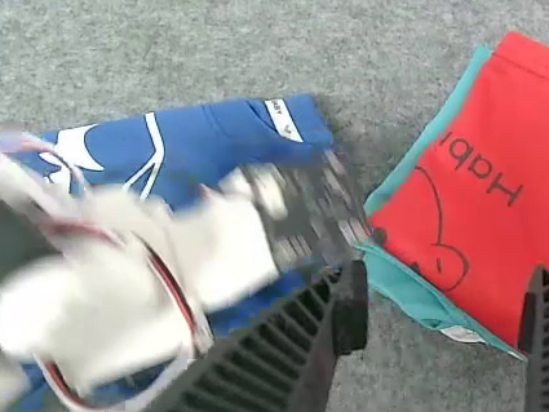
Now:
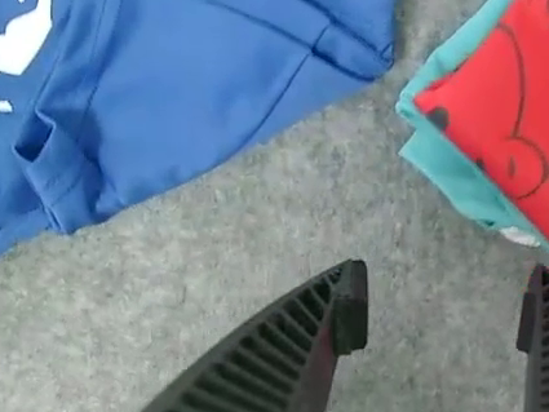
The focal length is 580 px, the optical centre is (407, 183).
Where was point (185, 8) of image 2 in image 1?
[176, 186]
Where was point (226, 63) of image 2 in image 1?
hidden
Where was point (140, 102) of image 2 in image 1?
hidden
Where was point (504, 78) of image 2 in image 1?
[424, 202]
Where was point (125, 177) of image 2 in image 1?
hidden
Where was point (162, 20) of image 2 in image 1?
[157, 197]
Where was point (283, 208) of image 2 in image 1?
hidden
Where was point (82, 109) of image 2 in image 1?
hidden
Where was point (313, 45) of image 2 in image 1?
hidden
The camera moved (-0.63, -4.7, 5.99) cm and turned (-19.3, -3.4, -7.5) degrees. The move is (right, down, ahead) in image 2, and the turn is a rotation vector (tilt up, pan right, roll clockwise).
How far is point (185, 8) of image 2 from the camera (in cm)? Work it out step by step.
Same point in image 1: (176, 186)
Lens distortion: small
Corrected for the turn = (176, 186) rotated by (19.3, 3.4, 7.5) degrees = (216, -44)
Shift in y = -44 − 8 = -52 px
Pixels from centre = -44 − 183 = -227 px
Depth = (focal length × move down − pixels from centre × move ahead) / shift = (580 × (-4.7) − (-227) × 5.99) / (-52) = (-2726 − (-1359.73)) / (-52) = -1366.27 / (-52) = 26.3 cm
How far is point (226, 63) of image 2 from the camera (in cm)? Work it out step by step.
Same point in image 1: hidden, so can't triangulate
Depth ≈ 25.6 cm
